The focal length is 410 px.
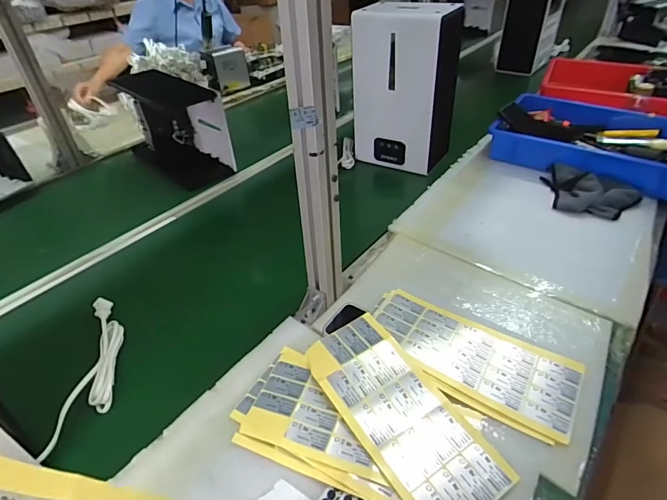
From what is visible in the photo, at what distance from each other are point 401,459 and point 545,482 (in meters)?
0.159

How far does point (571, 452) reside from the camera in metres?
0.476

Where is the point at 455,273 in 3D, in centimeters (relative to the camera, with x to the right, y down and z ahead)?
(21.3, 4.2, 71.8)

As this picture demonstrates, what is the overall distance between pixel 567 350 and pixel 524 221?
448mm

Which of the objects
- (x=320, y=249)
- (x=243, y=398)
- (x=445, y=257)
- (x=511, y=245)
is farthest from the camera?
(x=511, y=245)

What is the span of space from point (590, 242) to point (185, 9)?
181.6 cm

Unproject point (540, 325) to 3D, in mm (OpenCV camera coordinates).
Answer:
(313, 114, 622)

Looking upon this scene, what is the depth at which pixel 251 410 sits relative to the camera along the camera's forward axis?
1.740ft

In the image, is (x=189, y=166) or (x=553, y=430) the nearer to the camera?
(x=553, y=430)

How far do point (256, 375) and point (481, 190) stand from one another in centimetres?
78.2

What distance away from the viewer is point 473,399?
52.6cm

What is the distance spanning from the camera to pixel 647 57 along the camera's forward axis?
158.3 centimetres

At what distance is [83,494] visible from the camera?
0.196 m

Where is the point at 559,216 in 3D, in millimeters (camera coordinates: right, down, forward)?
(483, -72, 881)

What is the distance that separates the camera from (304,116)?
482 mm

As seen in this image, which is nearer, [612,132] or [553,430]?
[553,430]

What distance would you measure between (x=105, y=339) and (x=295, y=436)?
34.2 cm

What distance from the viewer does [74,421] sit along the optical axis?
54.4cm

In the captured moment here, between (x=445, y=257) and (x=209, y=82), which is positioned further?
(x=209, y=82)

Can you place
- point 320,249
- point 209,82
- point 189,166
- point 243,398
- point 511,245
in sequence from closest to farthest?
point 243,398 < point 320,249 < point 511,245 < point 189,166 < point 209,82

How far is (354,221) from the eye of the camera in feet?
3.893

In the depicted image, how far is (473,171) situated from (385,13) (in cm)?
39.5

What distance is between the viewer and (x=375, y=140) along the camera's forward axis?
102.5 centimetres
